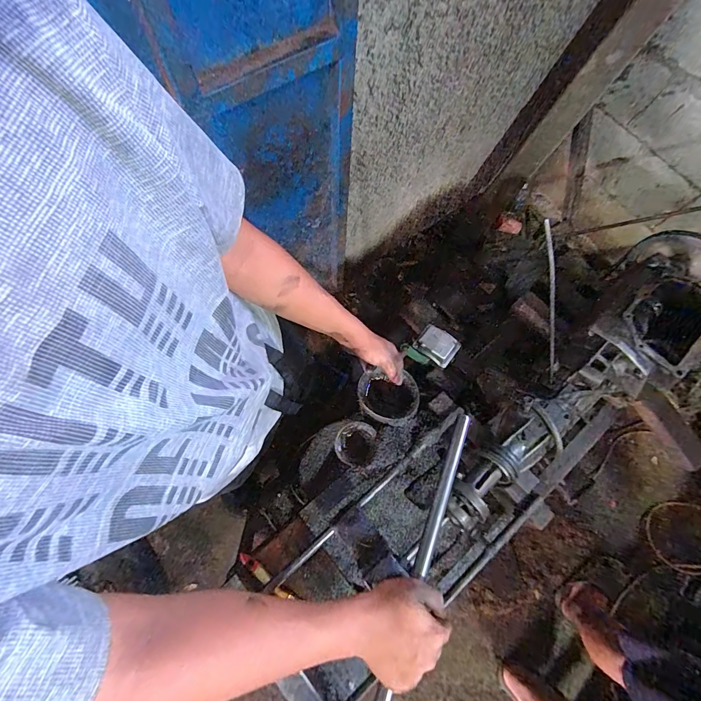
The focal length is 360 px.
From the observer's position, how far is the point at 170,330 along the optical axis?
11.65 inches

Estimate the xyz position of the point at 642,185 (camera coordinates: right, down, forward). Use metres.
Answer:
(1.051, -0.596, 1.278)

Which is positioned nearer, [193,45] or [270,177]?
[193,45]

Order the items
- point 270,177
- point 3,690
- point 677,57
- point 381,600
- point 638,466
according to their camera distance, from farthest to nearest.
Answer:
point 638,466 > point 677,57 > point 270,177 > point 381,600 > point 3,690

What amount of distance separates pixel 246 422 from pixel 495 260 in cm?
141.4

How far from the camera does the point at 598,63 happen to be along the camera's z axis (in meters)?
0.992

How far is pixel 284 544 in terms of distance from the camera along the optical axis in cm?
65.3

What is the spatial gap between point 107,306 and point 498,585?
1449 mm

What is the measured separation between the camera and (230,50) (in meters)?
0.533

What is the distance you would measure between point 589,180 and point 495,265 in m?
0.476

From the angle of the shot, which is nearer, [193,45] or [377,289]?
[193,45]

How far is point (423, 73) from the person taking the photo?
2.748 feet

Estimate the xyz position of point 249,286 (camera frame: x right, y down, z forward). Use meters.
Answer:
(-0.125, -0.079, 0.440)

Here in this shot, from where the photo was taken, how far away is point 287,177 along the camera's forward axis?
830mm

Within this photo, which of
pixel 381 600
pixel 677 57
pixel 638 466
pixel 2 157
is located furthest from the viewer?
pixel 638 466

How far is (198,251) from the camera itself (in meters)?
0.305

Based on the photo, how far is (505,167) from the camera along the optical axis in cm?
139.6

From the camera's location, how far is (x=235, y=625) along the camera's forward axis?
309 mm

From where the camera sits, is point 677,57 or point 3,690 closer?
point 3,690

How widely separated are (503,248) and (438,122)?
0.738 meters

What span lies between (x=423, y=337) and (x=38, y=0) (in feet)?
2.252

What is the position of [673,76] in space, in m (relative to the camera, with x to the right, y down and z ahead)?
(0.971, -0.825, 1.069)

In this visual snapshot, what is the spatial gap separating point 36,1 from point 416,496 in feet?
2.649
